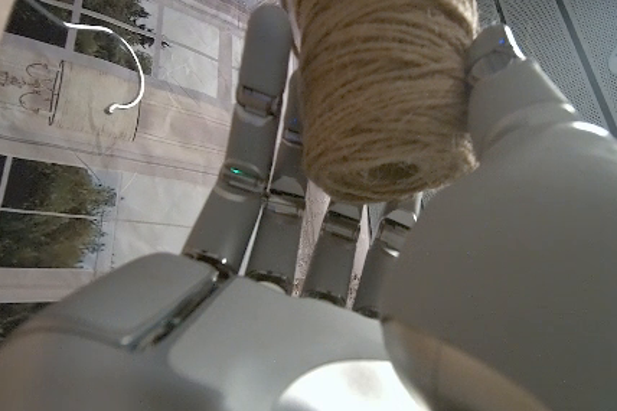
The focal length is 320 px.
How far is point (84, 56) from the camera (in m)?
0.541
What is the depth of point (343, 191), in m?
0.108
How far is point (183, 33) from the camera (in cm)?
66.1
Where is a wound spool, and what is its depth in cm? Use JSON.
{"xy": [382, 74], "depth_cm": 9.1}
